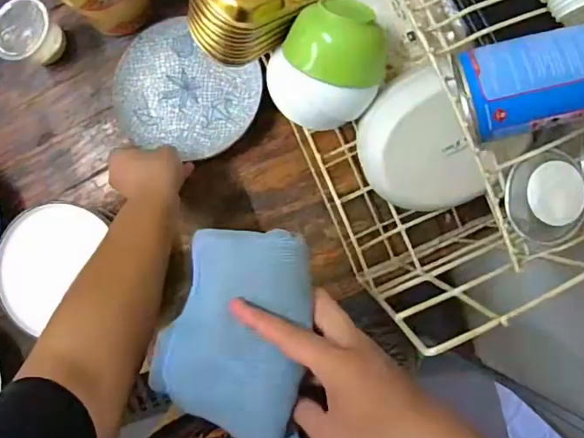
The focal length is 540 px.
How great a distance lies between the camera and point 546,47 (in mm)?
314

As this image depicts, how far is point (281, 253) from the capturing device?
359mm

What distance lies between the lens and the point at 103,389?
35.8 cm

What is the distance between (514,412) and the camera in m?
1.49

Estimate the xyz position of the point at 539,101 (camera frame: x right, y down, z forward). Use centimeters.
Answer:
(16.6, -7.7, 32.2)

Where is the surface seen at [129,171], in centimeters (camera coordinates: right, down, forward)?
(-17.6, -5.2, 56.4)

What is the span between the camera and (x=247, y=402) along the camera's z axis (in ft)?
1.20

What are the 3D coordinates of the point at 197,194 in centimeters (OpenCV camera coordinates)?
(-12.9, -3.4, 72.7)

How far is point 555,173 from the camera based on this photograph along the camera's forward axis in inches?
13.49

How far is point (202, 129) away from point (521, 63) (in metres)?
0.47

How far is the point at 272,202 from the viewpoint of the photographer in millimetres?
717

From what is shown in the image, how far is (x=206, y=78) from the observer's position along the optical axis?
27.53 inches

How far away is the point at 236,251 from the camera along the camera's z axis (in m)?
0.37
